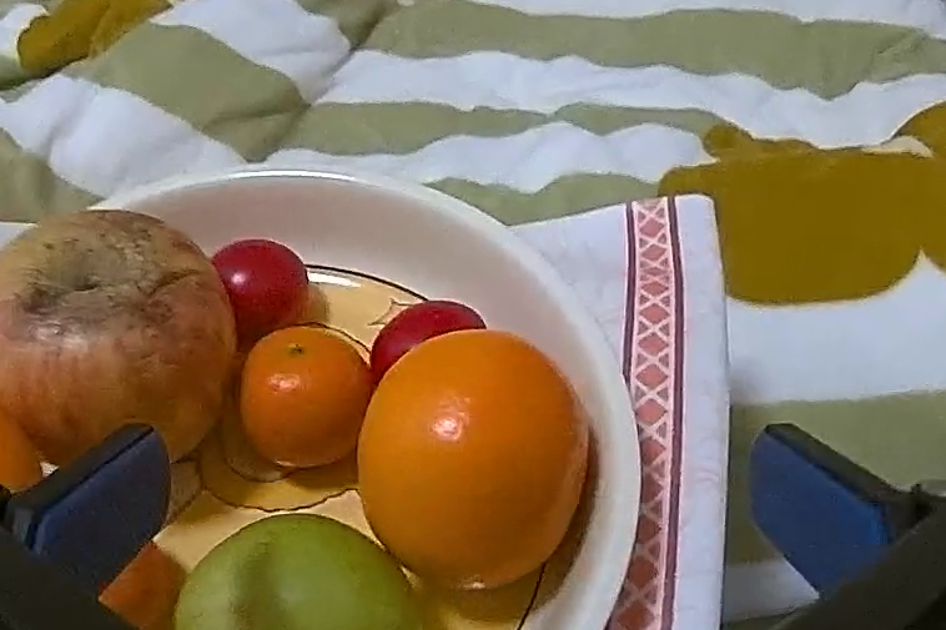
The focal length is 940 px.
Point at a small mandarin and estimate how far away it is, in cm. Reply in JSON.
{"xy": [303, 393], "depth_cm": 22.9}
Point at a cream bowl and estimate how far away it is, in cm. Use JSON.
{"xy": [388, 193], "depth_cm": 27.5}
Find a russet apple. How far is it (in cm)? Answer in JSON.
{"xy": [101, 319], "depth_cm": 20.3}
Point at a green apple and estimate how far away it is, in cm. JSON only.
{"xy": [297, 613], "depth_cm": 16.9}
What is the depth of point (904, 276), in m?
0.39
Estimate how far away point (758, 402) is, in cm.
38.2
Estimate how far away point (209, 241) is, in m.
0.29
